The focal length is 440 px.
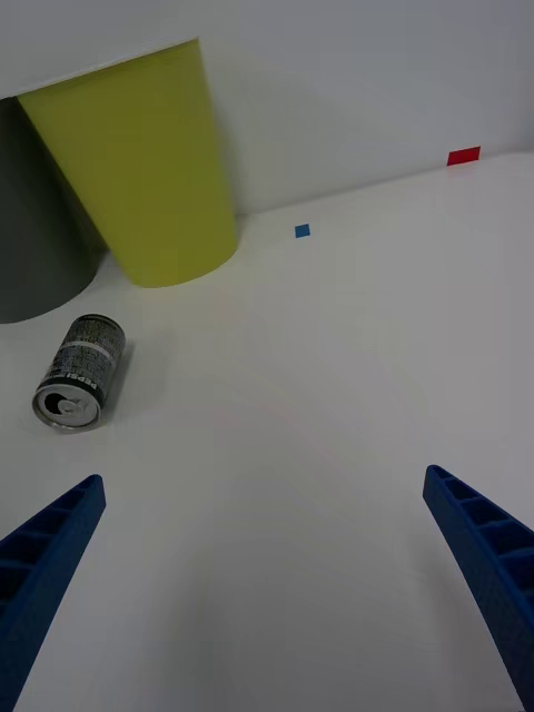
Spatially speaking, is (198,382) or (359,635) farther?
(198,382)

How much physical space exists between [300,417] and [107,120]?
1.068 ft

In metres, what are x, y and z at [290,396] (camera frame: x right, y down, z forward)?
(0.022, 0.028, 0.335)

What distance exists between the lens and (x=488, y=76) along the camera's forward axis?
0.56 metres

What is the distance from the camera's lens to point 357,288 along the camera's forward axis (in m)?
0.43

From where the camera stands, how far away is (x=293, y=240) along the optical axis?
1.820 ft

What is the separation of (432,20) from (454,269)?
0.34 meters

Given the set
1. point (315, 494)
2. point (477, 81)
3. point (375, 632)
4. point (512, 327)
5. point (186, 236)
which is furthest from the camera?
point (477, 81)

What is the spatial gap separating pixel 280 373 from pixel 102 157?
0.916 ft

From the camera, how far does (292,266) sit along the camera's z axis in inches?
19.72

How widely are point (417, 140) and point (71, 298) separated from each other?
52.0 centimetres

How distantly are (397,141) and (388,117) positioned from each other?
1.41 inches

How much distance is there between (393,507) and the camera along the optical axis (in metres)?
0.25

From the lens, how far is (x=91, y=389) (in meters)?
0.34

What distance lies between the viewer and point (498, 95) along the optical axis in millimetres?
573

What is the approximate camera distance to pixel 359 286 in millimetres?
433

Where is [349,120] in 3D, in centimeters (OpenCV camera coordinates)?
(11.8, -32.2, 58.5)

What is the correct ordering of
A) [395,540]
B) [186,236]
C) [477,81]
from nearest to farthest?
[395,540] < [186,236] < [477,81]

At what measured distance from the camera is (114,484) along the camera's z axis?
1.011 feet

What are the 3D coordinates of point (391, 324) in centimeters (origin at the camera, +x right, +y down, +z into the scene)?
(11.0, -3.0, 37.5)

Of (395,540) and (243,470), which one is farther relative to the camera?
(243,470)

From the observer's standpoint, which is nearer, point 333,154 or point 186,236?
point 186,236

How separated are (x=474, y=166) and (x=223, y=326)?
0.45 metres
